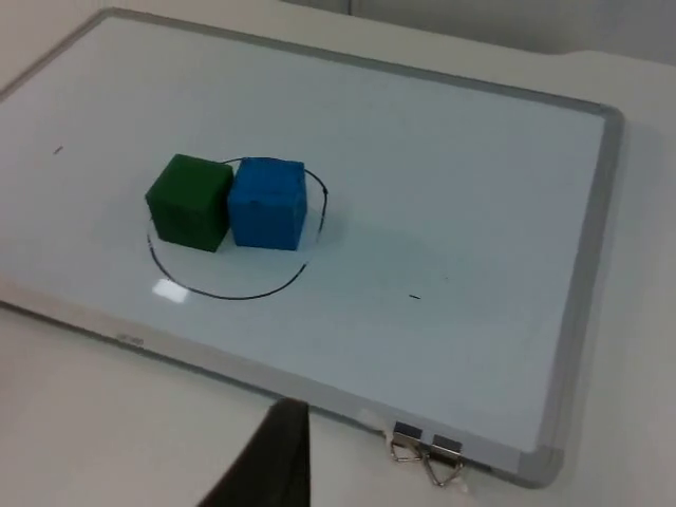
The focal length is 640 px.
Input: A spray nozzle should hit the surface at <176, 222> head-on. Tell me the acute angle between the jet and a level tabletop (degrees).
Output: 2 deg
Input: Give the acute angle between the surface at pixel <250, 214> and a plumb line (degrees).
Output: 1 deg
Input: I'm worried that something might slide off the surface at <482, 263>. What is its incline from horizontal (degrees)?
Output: 1 deg
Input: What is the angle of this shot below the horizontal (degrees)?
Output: 48 deg
